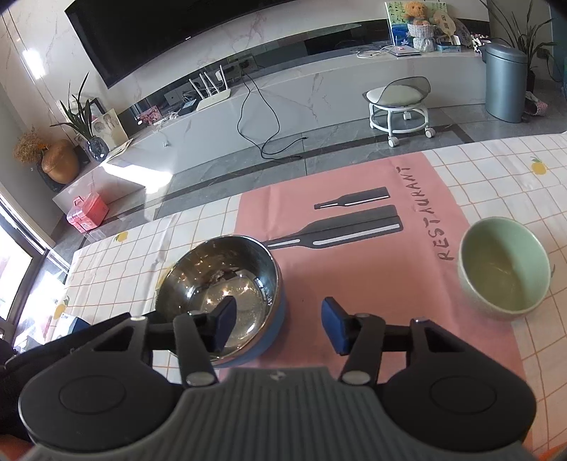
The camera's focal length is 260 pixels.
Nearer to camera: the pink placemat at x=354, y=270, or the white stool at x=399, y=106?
the pink placemat
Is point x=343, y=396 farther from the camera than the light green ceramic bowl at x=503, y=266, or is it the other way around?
the light green ceramic bowl at x=503, y=266
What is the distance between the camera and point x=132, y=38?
approximately 944 millimeters
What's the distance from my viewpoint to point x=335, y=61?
approximately 1078 millimeters
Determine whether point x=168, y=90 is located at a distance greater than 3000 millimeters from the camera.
no
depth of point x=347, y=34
approximately 1058 millimeters
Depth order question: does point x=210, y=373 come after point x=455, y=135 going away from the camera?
no
